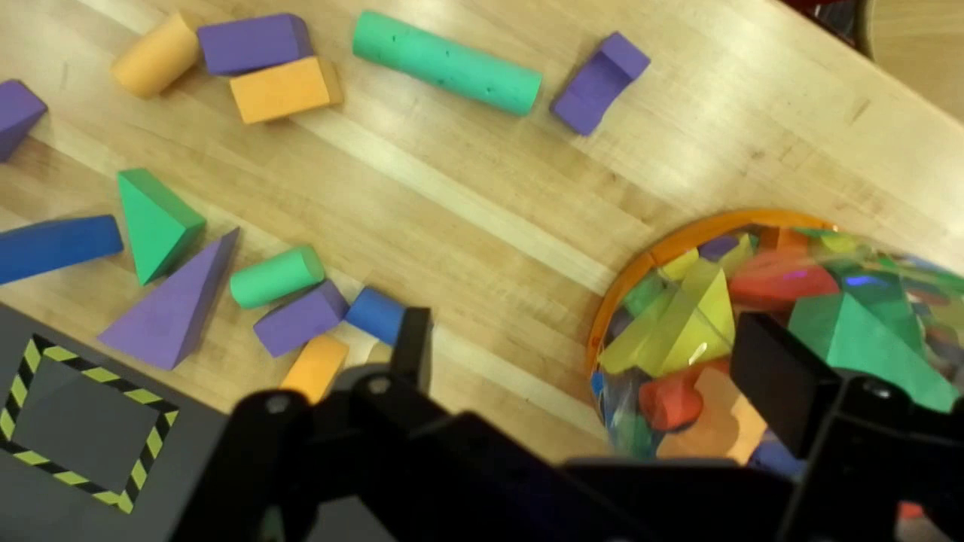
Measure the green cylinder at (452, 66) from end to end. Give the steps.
True span: about 15.5 cm
Opposite edges: (356, 30), (536, 97)
Apparent span = sqrt((536 - 356)^2 + (97 - 30)^2) = 192 px
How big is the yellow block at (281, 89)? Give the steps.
True span: about 8.5 cm
Opposite edges: (236, 101), (336, 76)
Apparent span = sqrt((336 - 236)^2 + (101 - 76)^2) = 103 px
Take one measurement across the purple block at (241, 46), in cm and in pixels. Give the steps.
True span: about 8.4 cm
Opposite edges: (203, 53), (308, 34)
Apparent span = sqrt((308 - 203)^2 + (53 - 34)^2) = 107 px
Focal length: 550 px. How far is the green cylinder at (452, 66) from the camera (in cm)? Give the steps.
Depth = focal length * true span / apparent span = 550 * 15.5 / 192 = 44.4 cm
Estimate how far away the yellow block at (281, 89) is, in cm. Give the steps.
Depth = focal length * true span / apparent span = 550 * 8.5 / 103 = 45.4 cm
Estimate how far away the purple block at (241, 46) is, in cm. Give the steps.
Depth = focal length * true span / apparent span = 550 * 8.4 / 107 = 43.2 cm
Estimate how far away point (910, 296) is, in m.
0.43
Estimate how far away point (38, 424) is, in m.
1.71
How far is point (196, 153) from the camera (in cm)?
50.2
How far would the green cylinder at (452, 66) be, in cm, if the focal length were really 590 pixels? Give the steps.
Depth = focal length * true span / apparent span = 590 * 15.5 / 192 = 47.6 cm
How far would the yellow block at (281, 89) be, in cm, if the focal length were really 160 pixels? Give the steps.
Depth = focal length * true span / apparent span = 160 * 8.5 / 103 = 13.2 cm
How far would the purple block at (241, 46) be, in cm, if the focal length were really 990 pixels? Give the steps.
Depth = focal length * true span / apparent span = 990 * 8.4 / 107 = 77.7 cm
